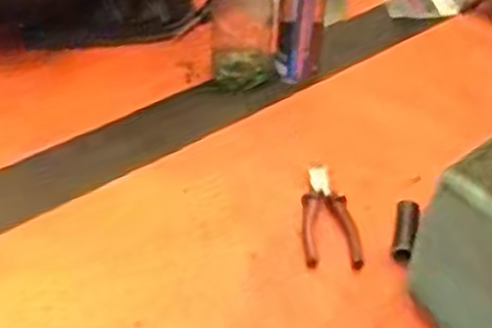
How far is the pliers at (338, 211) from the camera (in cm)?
92.4
